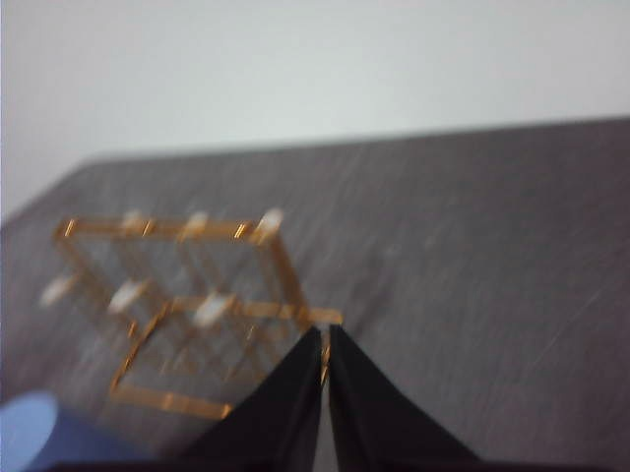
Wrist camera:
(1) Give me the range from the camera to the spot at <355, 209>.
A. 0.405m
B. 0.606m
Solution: B.
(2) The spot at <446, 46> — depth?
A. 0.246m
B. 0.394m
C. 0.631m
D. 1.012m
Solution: C.
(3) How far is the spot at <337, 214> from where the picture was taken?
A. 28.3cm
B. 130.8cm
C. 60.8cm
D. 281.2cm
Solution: C.
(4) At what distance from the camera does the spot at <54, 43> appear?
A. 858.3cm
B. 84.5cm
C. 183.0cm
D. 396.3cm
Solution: B.
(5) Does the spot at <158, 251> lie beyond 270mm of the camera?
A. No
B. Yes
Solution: B.
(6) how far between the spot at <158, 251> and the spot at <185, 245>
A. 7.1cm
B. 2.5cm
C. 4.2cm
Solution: C.
